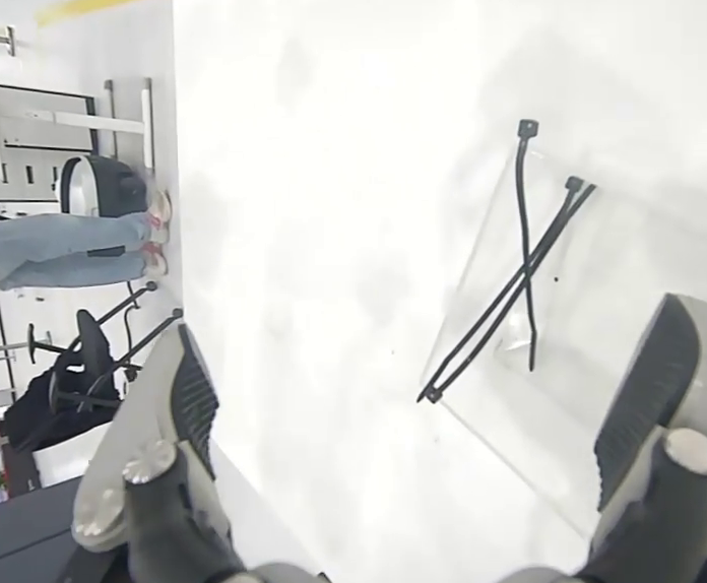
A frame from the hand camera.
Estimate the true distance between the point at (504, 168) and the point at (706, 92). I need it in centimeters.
6.9 centimeters.
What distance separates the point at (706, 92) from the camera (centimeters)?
11.8 centimeters.
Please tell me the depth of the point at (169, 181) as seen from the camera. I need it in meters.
2.408 meters.
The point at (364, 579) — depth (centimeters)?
27.4 centimeters.
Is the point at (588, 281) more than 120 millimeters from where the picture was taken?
Yes.
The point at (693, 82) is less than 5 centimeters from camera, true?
No.
